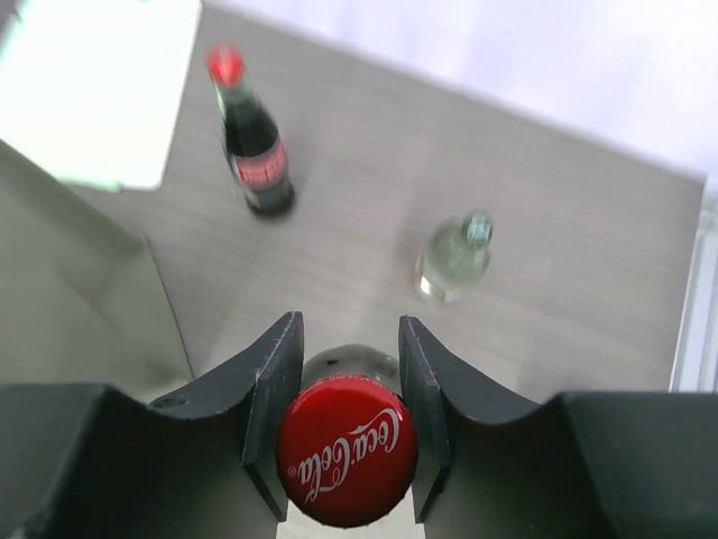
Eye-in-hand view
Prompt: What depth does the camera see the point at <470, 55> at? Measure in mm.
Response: 554 millimeters

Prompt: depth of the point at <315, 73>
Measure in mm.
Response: 612 millimeters

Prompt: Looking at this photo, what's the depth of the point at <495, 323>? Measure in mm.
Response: 526 millimeters

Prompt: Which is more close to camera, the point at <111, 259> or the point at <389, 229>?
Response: The point at <111, 259>

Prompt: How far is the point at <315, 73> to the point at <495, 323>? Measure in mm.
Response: 416 millimeters

